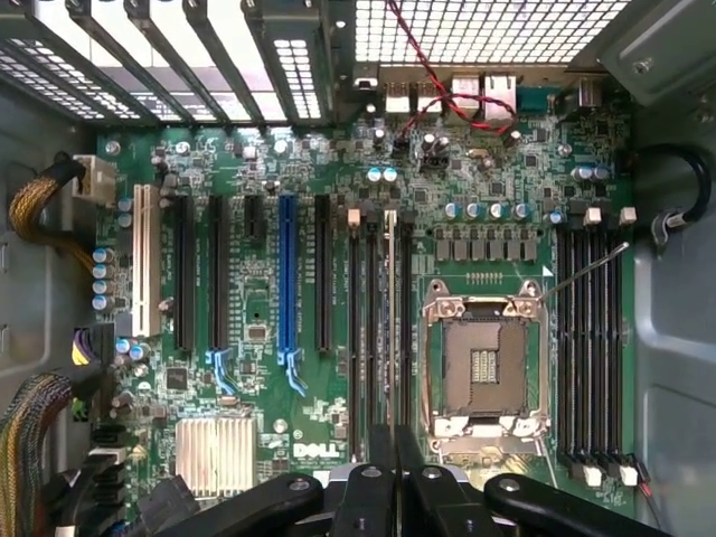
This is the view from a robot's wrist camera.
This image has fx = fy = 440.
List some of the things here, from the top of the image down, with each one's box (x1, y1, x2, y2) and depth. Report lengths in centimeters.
- green computer motherboard: [97, 105, 634, 516]; 25.4 cm
- black cable: [638, 143, 712, 225]; 20.9 cm
- yellow black cable bundle: [9, 153, 93, 271]; 19.3 cm
- yellow black cable bundle: [72, 329, 98, 366]; 22.4 cm
- yellow black cable bundle: [0, 361, 104, 537]; 17.7 cm
- silver heatsink: [176, 417, 256, 499]; 25.3 cm
- black cable: [58, 454, 115, 527]; 23.9 cm
- black cable: [40, 469, 78, 527]; 23.6 cm
- black cable: [638, 483, 673, 535]; 24.2 cm

